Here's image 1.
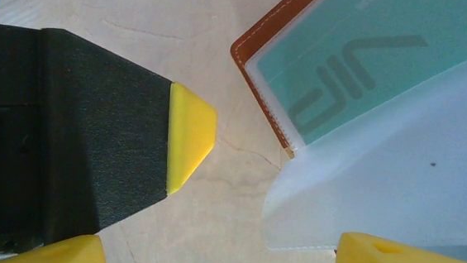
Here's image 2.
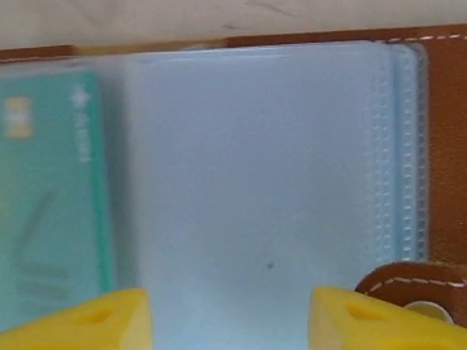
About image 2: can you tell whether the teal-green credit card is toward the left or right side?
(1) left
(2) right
1
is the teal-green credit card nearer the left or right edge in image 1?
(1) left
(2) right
2
